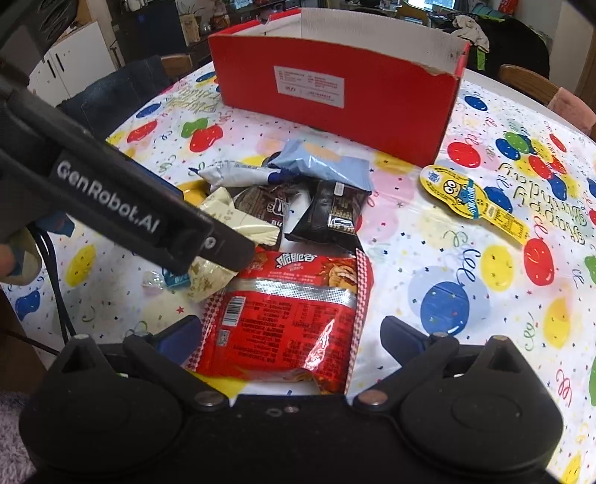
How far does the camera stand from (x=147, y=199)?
2.91 inches

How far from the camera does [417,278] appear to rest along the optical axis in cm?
18.9

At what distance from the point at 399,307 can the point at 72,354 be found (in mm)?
185

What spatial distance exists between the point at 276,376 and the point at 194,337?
0.187ft

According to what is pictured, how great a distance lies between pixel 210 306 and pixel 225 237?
0.073 meters

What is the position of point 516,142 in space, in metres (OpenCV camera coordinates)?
(0.318, -0.159, 0.275)

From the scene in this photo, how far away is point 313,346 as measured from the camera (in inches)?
5.60

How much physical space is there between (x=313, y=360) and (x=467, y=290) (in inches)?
5.16

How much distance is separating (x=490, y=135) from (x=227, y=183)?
1.134ft

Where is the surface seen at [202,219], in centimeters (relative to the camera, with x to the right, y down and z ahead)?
(-3.2, -1.2, 9.6)

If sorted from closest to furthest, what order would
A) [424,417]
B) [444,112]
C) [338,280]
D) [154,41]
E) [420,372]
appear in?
[424,417] → [420,372] → [338,280] → [444,112] → [154,41]

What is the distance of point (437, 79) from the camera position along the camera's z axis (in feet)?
0.538

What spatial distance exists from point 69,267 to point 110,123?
428 millimetres

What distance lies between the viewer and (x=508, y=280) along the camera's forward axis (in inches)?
7.00

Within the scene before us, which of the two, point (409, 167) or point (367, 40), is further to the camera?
point (367, 40)

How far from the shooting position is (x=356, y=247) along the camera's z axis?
18.2 centimetres

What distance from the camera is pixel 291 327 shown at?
0.493 ft

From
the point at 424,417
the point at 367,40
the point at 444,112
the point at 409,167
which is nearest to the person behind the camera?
the point at 424,417

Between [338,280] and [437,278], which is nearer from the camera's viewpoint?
[338,280]

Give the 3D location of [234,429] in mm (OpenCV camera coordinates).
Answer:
(-12, 35, 47)

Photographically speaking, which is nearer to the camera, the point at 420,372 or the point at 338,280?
the point at 420,372

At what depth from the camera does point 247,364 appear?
14.7cm

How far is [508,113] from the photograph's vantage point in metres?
0.318
